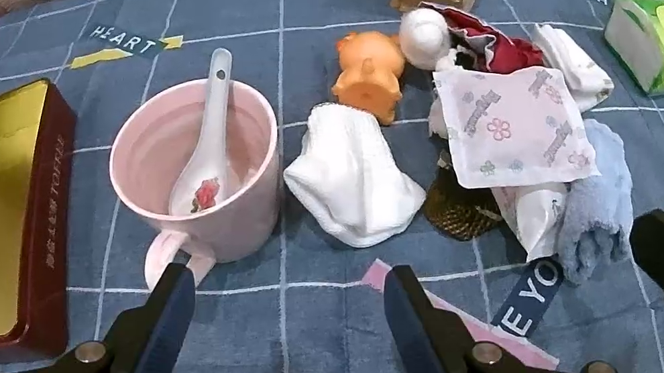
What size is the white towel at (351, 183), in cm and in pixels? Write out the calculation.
Real size ≈ 8.9 cm
Edge pixels: (308, 118), (388, 237)
Size in pixels = √((388 - 308)² + (237 - 118)²) = 143 px
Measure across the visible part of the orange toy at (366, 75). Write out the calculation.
Real size ≈ 4.1 cm
Edge pixels: (341, 72), (398, 79)
Size in pixels = √((398 - 341)² + (79 - 72)²) = 57 px
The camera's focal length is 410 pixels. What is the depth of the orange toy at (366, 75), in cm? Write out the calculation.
Depth = focal length · real size / size in pixels = 410 · 4.1 / 57 = 29.5 cm
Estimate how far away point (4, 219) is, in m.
0.300
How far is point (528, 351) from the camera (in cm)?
19.4
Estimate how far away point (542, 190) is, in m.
0.205
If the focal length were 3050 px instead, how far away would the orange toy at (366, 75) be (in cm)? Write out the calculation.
Depth = focal length · real size / size in pixels = 3050 · 4.1 / 57 = 219.4 cm
